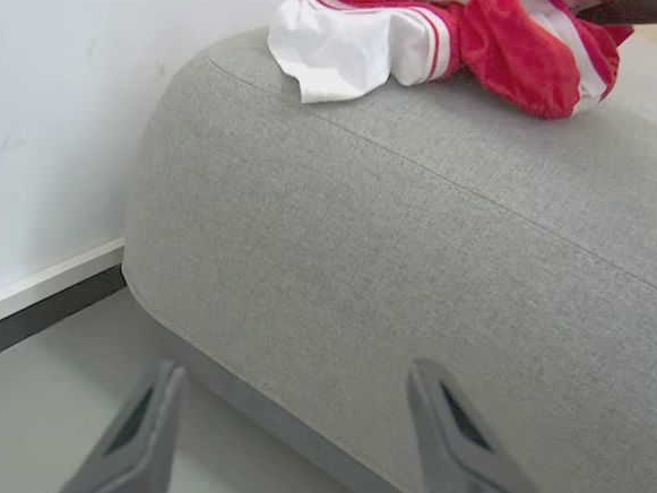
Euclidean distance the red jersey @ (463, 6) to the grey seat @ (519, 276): 19.5 cm.
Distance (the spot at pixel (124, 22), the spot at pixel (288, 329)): 32.7 cm.
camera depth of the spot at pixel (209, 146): 40.8 cm.
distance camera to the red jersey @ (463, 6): 40.8 cm.
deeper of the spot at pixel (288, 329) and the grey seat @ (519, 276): The spot at pixel (288, 329).
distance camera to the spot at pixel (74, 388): 52.6 cm.
